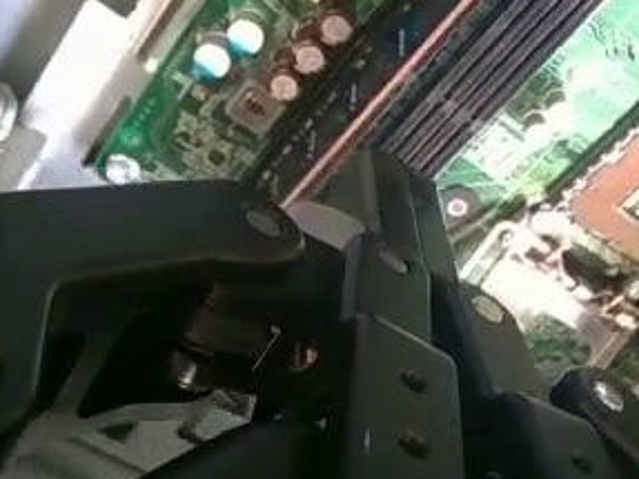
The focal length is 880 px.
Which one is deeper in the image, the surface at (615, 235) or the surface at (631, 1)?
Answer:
The surface at (615, 235).
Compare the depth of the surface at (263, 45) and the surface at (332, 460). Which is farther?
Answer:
The surface at (263, 45).
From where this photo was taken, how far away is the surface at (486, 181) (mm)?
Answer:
About 220 millimetres.
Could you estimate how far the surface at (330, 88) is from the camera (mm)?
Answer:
About 196 millimetres.
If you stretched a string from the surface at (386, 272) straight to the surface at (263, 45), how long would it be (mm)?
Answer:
About 99 millimetres.
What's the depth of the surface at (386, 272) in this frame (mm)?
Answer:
About 117 millimetres.
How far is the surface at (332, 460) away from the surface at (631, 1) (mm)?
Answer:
About 149 millimetres.
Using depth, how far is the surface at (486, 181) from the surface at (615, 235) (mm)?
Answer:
About 38 millimetres.
